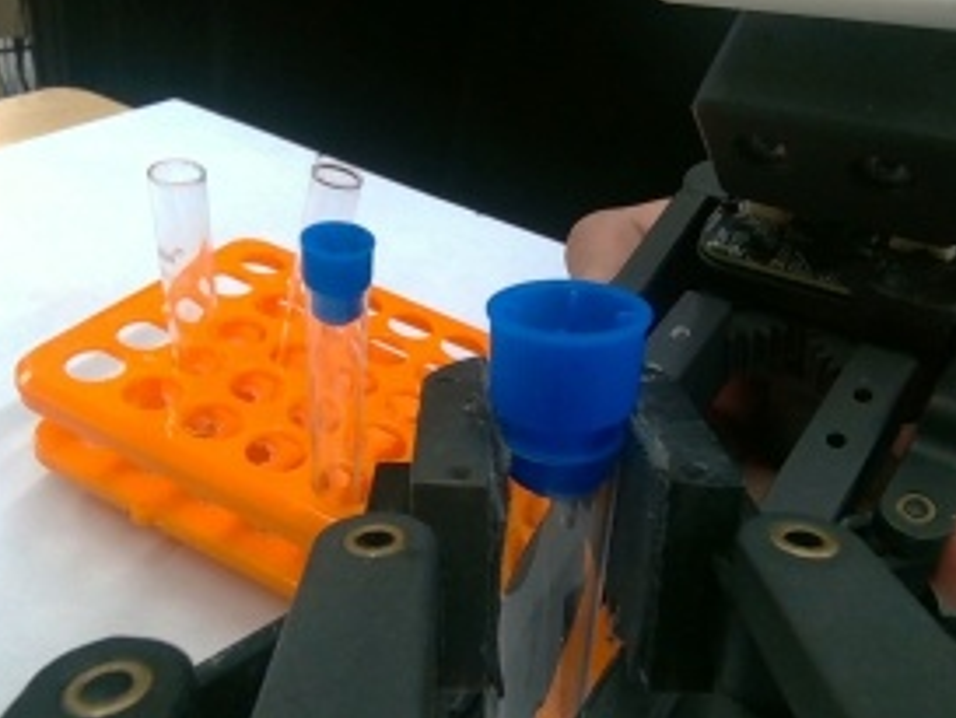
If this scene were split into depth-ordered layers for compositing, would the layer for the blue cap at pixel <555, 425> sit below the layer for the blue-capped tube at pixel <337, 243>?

no

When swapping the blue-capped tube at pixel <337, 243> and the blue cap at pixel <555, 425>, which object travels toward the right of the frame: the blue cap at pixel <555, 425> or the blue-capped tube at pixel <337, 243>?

the blue-capped tube

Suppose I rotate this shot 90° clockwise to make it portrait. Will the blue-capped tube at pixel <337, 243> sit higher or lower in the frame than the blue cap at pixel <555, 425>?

higher

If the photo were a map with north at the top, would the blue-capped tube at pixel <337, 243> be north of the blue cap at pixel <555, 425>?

yes

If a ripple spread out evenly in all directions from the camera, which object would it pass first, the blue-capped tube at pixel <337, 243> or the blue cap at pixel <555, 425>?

the blue cap

